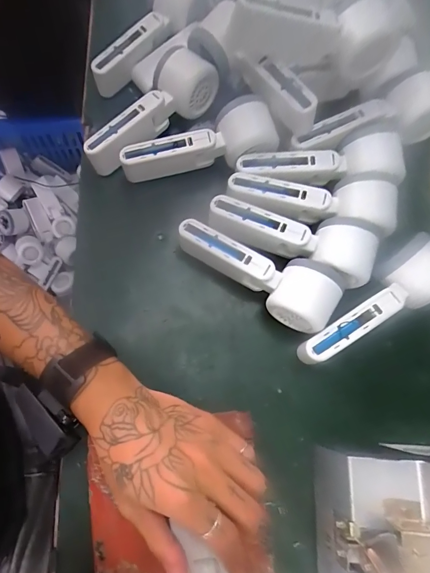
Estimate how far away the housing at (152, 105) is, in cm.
38.7
